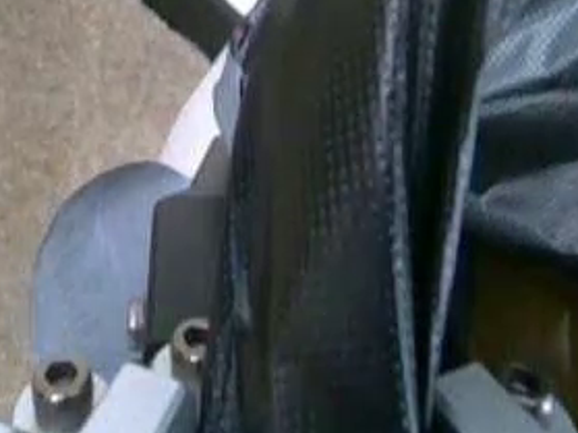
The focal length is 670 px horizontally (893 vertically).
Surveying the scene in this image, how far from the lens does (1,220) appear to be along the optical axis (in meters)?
0.406

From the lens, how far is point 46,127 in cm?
44.2

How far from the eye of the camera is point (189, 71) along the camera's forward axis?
1.854ft

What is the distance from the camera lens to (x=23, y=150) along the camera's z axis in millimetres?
425

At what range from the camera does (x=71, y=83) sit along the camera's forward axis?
46.3 cm

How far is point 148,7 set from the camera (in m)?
0.532
